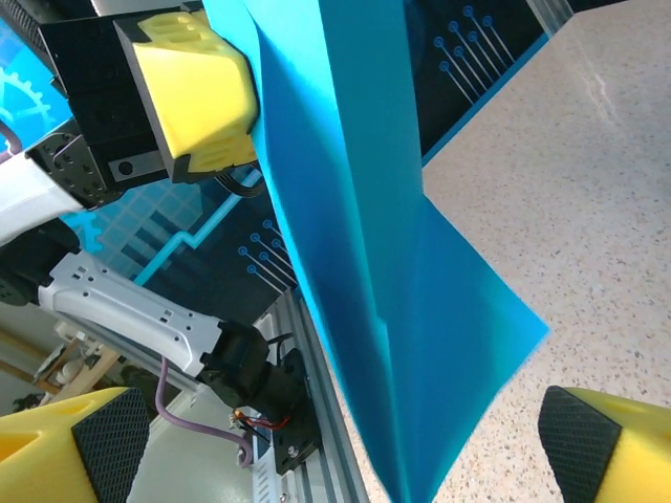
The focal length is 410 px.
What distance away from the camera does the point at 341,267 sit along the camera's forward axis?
0.336ft

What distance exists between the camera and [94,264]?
0.466 meters

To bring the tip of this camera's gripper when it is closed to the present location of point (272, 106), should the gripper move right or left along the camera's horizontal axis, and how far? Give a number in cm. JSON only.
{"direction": "left", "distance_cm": 1.7}

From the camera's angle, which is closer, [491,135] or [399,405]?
[399,405]

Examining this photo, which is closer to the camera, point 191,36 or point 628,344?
point 191,36

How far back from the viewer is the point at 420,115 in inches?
31.42

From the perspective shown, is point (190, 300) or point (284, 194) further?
point (190, 300)

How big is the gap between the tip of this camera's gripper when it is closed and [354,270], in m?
0.032

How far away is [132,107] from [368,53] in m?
0.123

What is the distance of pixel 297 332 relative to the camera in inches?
27.70

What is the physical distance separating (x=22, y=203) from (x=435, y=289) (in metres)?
0.362

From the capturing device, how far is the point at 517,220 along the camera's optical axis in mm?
487

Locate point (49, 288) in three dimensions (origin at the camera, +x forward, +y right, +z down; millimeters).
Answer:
(432, -306, 35)

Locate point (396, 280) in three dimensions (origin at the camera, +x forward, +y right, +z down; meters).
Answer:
(0.107, 0.016, 0.006)

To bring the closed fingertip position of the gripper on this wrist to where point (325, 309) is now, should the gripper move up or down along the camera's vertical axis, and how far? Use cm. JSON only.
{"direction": "up", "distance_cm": 2.0}

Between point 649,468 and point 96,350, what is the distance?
2576 mm

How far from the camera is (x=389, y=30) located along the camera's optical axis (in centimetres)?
9.1

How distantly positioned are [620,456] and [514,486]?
28.4cm

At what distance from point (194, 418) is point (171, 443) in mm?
75

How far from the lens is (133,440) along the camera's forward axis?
8.8cm

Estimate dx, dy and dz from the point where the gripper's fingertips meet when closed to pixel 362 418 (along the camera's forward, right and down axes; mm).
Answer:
(24, 6, 12)

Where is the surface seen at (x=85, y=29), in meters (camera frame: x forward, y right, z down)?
(0.152, -0.094, -0.085)

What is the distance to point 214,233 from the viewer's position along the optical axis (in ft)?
2.594

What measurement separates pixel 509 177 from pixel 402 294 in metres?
0.506

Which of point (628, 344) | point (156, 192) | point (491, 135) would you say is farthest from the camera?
point (156, 192)

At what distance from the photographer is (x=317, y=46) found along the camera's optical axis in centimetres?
8.6

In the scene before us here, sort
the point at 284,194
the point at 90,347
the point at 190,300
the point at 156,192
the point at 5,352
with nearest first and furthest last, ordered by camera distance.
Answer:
the point at 284,194, the point at 156,192, the point at 190,300, the point at 90,347, the point at 5,352
